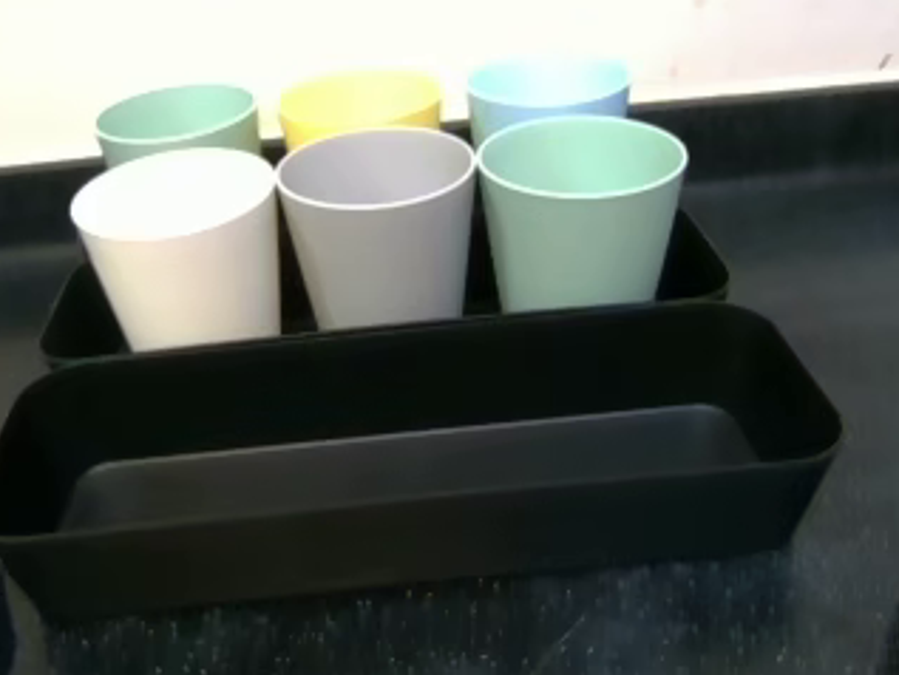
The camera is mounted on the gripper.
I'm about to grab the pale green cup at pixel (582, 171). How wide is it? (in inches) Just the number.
2.7
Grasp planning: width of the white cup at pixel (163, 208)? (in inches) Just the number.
2.6
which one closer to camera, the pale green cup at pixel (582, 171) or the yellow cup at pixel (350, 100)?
pale green cup
